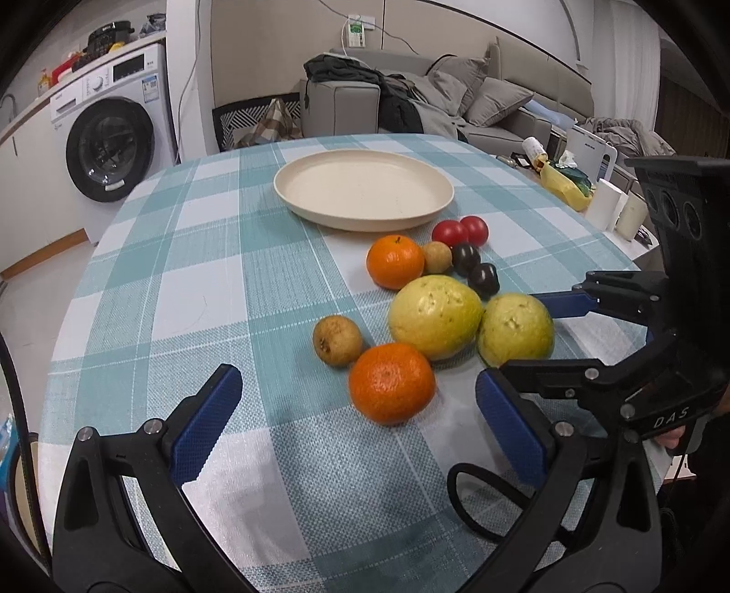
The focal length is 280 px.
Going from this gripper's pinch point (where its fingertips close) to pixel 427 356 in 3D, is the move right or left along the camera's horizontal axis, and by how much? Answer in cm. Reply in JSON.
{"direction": "right", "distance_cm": 3.7}

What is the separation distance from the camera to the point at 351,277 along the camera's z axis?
212 millimetres

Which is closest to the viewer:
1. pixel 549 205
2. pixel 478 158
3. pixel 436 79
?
pixel 549 205

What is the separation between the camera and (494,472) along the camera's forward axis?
0.110 m

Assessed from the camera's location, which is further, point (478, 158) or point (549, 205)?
point (478, 158)

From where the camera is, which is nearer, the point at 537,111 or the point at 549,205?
the point at 549,205

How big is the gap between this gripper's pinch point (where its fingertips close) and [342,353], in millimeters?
15

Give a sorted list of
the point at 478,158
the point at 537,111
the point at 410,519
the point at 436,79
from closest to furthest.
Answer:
the point at 410,519 < the point at 478,158 < the point at 436,79 < the point at 537,111

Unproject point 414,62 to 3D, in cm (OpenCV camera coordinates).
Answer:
(35.9, -142.2, 134.5)

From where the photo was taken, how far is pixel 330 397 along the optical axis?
14.4 centimetres

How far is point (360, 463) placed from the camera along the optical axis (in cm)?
11.8

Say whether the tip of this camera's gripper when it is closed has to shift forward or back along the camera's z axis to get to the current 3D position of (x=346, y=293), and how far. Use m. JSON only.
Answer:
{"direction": "forward", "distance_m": 0.070}

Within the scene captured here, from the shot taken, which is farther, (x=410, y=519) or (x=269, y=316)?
(x=269, y=316)

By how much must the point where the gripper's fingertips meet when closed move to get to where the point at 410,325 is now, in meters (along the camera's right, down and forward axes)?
(0.027, -0.014, 0.009)

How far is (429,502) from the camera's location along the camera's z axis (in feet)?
0.334

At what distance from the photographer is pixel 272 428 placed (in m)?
0.128

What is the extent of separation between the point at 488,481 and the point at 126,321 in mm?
268

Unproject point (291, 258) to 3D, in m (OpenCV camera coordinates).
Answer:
(-0.054, -0.022, 0.225)

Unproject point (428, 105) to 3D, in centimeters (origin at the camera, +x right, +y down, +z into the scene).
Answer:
(31.4, -80.3, 104.1)

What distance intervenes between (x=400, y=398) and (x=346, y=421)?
38 mm

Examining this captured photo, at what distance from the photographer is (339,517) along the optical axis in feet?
0.316

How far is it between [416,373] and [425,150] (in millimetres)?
467

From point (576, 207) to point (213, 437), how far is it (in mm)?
826

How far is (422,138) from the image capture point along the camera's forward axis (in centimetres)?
53.8

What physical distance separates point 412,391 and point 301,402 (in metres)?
0.062

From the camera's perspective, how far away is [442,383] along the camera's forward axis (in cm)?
15.1

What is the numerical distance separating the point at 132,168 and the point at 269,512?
128.0cm
